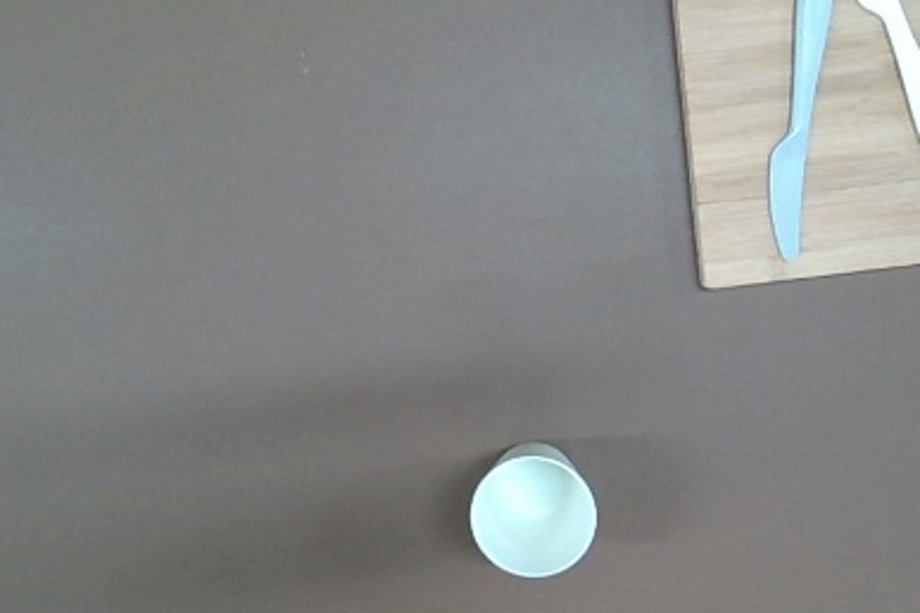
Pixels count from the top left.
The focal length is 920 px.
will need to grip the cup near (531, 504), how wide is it 0.077 meters
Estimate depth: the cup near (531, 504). 0.569 meters
